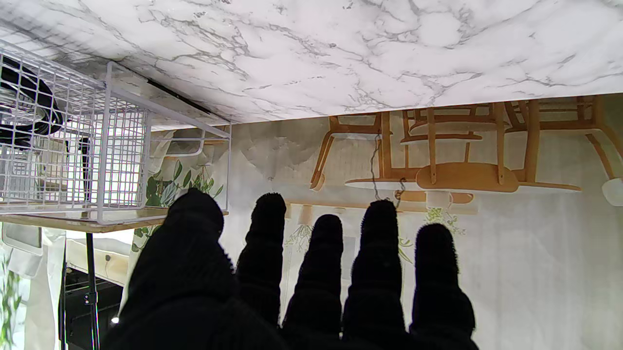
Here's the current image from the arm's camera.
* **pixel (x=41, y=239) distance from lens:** 1.378m.
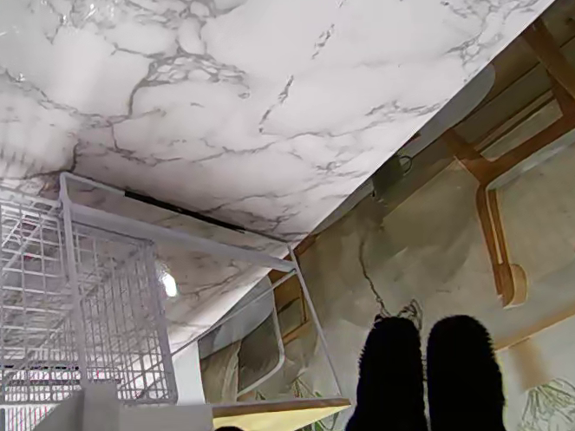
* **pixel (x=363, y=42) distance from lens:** 0.327m.
